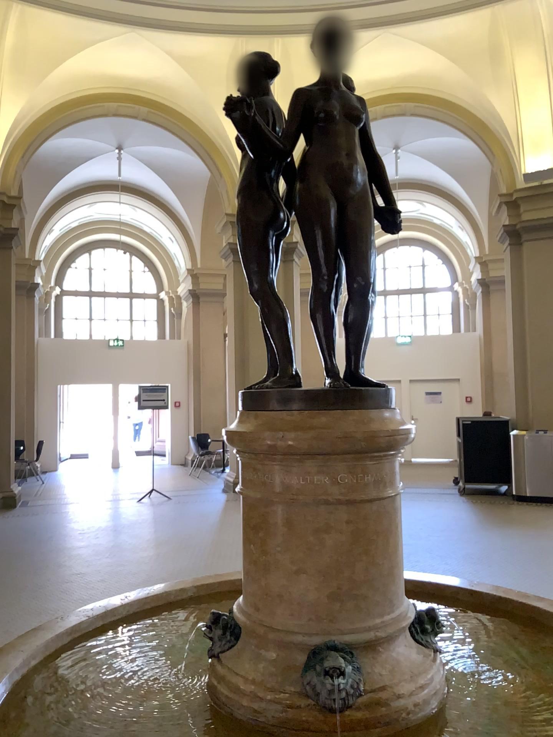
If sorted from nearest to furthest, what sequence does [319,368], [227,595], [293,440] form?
[293,440] → [319,368] → [227,595]

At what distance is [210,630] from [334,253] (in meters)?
1.07

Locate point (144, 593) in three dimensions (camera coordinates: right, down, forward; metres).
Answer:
(-0.51, 0.86, 2.35)

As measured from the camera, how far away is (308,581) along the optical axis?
151cm

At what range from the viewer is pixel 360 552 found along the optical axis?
153 cm

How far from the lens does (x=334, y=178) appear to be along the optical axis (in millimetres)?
1575

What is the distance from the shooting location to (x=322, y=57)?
5.30 feet

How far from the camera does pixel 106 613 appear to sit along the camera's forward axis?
219 cm

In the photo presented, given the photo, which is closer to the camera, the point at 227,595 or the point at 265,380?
the point at 265,380

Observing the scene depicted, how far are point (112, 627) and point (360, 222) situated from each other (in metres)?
1.65

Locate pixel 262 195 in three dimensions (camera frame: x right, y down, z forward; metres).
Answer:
(-0.04, -0.47, 1.69)

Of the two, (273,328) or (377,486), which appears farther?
(273,328)

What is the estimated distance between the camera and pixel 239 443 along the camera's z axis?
162 centimetres

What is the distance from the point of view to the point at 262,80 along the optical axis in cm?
176

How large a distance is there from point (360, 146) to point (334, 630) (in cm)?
125

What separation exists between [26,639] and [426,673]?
122cm

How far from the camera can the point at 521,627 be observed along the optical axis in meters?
2.19

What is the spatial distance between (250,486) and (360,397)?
0.37 metres

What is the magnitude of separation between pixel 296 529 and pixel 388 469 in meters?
0.29

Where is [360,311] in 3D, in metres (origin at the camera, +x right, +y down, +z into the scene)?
(0.22, -0.15, 1.63)

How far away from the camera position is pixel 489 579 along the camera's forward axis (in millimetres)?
2385

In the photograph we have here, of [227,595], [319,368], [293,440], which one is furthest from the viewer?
[227,595]

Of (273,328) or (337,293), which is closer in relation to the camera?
(337,293)
